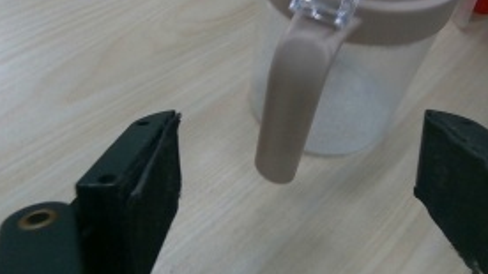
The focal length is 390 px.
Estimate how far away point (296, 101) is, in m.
0.127
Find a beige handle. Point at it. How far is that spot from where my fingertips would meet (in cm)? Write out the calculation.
Where the fingertips would meet: at (301, 133), depth ~ 11.4 cm
Beige handle: at (312, 41), depth ~ 11.7 cm
Forward = object depth - fingertip depth = 11.7 - 11.4 = 0.3 cm
Right of the fingertips ~ 0.4 cm
Down from the fingertips ~ -2.8 cm
Distance = sqrt(forward**2 + right**2 + down**2) = sqrt(0.3**2 + 0.4**2 + (-2.8)**2) = 2.8 cm
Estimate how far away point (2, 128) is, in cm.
18.9
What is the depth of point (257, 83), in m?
0.190
